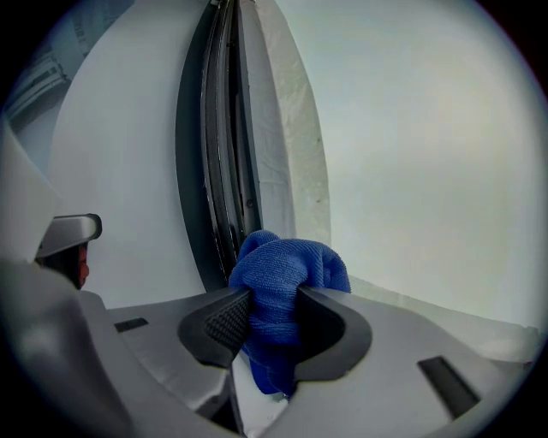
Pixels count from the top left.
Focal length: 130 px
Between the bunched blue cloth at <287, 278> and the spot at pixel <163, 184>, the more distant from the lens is the spot at pixel <163, 184>.
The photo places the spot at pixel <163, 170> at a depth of 0.147 m.
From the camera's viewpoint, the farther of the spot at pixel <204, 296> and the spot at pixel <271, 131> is the spot at pixel <271, 131>.
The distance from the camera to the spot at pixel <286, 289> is 0.090 m.
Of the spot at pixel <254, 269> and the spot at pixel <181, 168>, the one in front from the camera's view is the spot at pixel <254, 269>.
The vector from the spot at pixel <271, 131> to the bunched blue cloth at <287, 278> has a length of 0.168 m.
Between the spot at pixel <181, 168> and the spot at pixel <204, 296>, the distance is 0.161 m.
